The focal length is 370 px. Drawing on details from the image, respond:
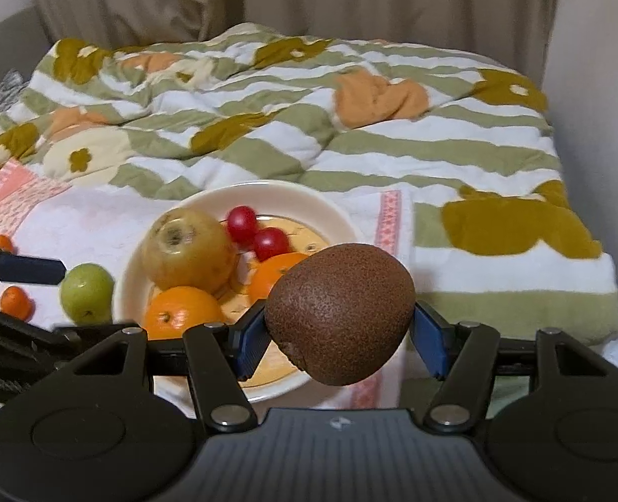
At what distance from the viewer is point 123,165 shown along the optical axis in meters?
0.756

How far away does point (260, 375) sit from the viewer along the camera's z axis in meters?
0.246

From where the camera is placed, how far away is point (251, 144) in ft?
2.161

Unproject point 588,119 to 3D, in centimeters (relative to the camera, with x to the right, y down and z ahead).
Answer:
(68.8, -31.4, 69.3)

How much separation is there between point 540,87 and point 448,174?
2.511 ft

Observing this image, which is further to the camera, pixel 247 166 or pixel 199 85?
pixel 199 85

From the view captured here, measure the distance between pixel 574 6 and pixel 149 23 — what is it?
1464 millimetres

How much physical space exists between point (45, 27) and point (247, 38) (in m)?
1.118

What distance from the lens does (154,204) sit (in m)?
0.402

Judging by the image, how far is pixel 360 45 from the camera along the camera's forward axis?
3.394 ft

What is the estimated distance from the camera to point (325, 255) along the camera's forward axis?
5.32 inches

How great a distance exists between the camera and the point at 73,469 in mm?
41

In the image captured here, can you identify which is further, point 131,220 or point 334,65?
point 334,65

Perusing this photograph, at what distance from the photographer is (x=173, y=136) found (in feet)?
2.540

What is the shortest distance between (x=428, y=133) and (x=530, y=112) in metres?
0.272

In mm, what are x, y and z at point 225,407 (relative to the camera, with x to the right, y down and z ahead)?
(-16, 29, 63)

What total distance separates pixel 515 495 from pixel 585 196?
0.963m

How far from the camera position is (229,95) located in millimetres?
890

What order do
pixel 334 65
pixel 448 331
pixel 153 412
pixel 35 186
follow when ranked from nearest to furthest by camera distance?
pixel 153 412
pixel 448 331
pixel 35 186
pixel 334 65

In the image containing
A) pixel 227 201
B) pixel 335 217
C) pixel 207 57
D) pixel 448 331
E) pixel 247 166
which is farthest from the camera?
pixel 207 57

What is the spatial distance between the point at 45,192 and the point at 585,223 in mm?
1107

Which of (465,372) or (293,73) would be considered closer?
(465,372)

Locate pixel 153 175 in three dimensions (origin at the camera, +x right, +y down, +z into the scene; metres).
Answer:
(-0.325, -0.150, 0.719)
